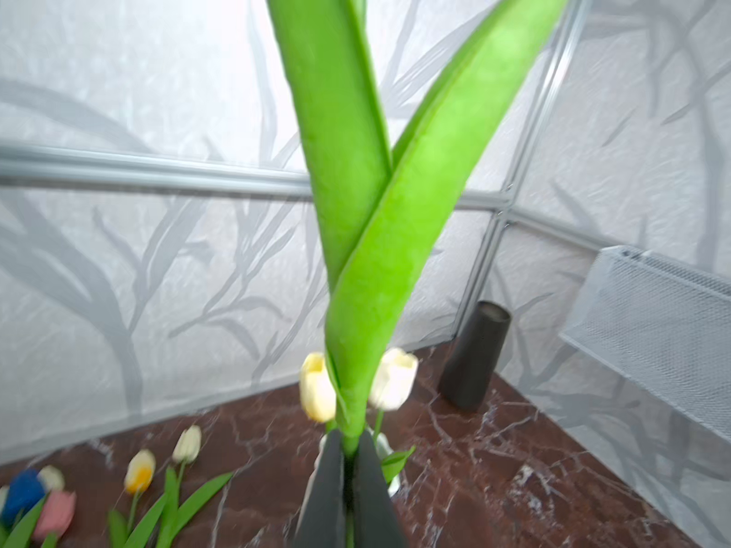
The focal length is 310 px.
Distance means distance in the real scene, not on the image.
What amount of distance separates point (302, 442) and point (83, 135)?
510 mm

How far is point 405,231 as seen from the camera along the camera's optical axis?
6.5 cm

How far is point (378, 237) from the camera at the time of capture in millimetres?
65

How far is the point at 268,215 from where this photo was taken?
504mm

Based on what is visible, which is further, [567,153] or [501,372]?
[501,372]

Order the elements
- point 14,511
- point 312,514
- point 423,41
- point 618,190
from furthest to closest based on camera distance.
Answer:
point 618,190, point 423,41, point 14,511, point 312,514

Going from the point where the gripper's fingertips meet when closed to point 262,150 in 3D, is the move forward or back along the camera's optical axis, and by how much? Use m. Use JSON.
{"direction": "forward", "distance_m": 0.363}

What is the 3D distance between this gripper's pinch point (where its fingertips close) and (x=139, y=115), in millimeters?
447

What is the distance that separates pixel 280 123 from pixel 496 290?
0.686 meters

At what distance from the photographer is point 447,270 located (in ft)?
2.721

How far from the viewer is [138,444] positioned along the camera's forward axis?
460mm

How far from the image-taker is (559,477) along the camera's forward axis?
0.582m

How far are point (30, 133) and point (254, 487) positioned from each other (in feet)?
1.639

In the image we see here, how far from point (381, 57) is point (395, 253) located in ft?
1.759

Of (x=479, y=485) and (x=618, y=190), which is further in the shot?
(x=618, y=190)

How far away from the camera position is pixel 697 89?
0.540 metres

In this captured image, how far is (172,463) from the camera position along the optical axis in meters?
0.448

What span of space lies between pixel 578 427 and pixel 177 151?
934 millimetres

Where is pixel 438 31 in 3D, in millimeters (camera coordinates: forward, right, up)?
(530, 124, 388)

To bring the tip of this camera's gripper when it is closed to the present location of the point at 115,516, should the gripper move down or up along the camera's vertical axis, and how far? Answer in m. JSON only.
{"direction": "down", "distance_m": 0.238}

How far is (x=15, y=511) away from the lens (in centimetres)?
32.7

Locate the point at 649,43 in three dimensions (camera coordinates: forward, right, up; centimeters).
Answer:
(58.4, 51.8, 39.4)

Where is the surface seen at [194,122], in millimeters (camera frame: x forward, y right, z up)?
(396, -228, 188)

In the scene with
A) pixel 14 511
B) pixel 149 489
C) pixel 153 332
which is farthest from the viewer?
pixel 153 332

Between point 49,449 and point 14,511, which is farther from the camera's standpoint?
point 49,449

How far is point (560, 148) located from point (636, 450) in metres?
0.610

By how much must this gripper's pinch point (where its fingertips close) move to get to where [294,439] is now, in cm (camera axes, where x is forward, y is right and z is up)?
(43.2, -11.8, -21.7)
